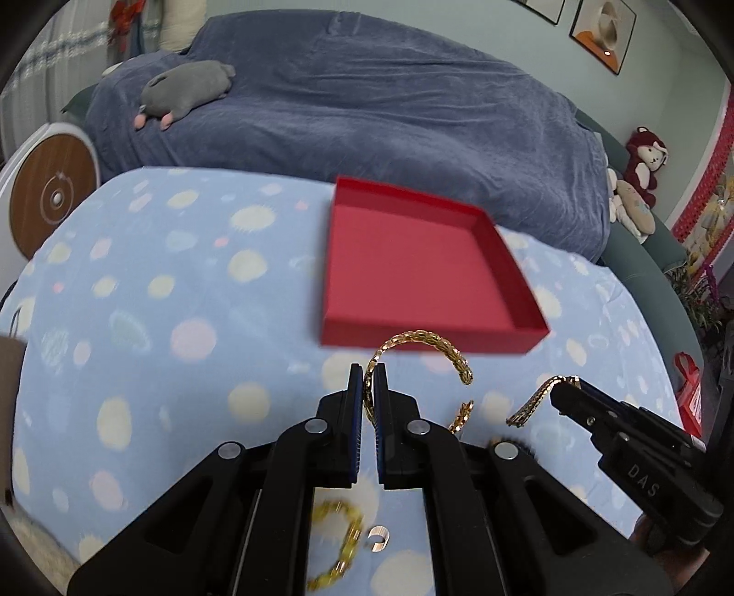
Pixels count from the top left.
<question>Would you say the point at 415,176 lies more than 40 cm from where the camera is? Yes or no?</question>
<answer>Yes.</answer>
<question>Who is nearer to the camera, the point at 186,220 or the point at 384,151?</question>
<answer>The point at 186,220.</answer>
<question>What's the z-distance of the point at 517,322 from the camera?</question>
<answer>About 31.5 cm.</answer>
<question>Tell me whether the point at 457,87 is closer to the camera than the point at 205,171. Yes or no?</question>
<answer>No.</answer>
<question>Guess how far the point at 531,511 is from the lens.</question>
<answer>About 3.9 cm.</answer>
